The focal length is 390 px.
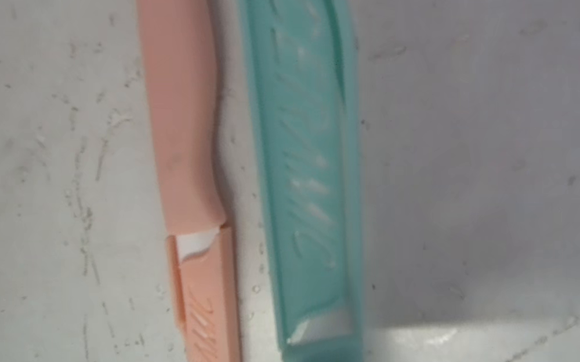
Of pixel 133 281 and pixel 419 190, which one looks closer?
pixel 419 190

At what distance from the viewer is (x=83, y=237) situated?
13.9cm

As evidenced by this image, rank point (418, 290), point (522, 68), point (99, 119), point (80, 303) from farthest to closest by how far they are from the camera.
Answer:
point (80, 303), point (99, 119), point (418, 290), point (522, 68)

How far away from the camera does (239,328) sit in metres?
0.13

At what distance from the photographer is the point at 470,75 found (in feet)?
0.28

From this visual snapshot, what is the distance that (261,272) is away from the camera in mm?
118

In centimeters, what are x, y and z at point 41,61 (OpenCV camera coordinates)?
(-7.2, -3.3, 12.5)

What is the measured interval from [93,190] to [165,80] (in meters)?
0.05

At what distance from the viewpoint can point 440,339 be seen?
104 mm

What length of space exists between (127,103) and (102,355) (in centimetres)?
9.2

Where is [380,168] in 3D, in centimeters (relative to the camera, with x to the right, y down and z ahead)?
(2.3, -0.3, 9.7)

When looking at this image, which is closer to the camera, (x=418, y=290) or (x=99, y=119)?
(x=418, y=290)

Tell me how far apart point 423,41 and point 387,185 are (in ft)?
0.11

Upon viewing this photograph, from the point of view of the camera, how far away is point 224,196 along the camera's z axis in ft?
0.38

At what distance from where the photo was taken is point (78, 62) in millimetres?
120

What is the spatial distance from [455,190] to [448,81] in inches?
0.97

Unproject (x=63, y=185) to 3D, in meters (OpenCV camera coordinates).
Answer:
(-0.072, 0.002, 0.136)

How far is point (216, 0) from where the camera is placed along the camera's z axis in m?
0.10

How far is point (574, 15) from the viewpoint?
0.07 m

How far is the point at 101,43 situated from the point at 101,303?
0.08 m

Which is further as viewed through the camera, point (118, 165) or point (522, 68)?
point (118, 165)

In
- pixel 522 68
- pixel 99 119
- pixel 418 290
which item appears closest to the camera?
pixel 522 68

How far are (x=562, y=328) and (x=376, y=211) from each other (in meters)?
0.06
